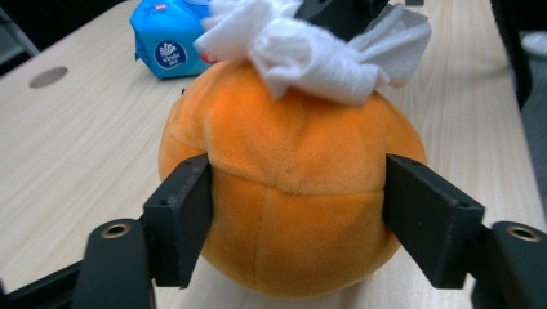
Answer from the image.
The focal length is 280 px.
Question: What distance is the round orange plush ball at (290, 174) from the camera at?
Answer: The image puts the round orange plush ball at (290, 174) at a depth of 0.077 m.

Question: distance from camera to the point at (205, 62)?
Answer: In this image, the depth of the point at (205, 62) is roughly 0.289 m.

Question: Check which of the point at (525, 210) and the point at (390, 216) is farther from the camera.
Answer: Between the point at (525, 210) and the point at (390, 216), the greater distance from the camera belongs to the point at (525, 210).

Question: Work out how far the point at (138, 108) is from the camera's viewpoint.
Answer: In this image, the depth of the point at (138, 108) is roughly 0.289 m.

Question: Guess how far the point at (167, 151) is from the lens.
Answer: From where the picture was taken, the point at (167, 151) is about 0.099 m away.

